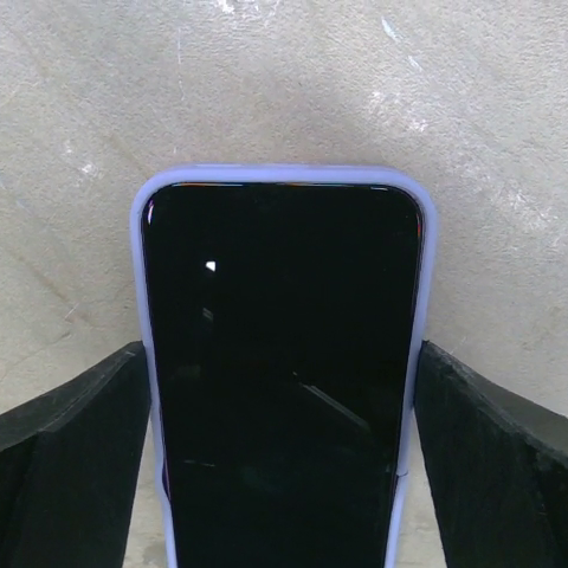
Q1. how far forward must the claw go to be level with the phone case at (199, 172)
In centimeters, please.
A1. 3 centimetres

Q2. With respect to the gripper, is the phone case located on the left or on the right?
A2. Left

